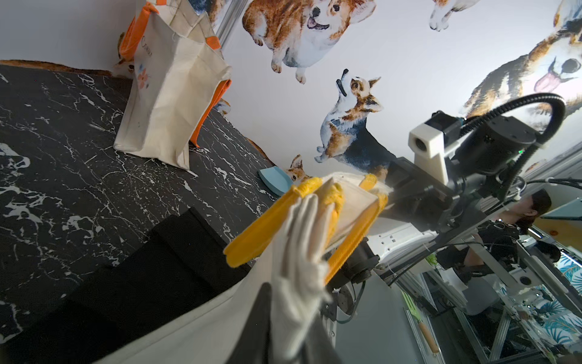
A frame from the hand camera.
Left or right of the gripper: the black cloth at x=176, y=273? left
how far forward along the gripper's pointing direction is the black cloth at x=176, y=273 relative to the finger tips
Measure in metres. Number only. 0.152
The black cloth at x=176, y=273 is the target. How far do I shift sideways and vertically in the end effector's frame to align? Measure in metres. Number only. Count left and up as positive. [+0.163, -0.174]
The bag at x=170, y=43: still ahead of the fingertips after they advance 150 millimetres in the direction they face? Yes.
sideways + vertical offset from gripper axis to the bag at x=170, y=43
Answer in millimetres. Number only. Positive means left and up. [+183, +120]
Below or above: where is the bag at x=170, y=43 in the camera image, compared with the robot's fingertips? Above.
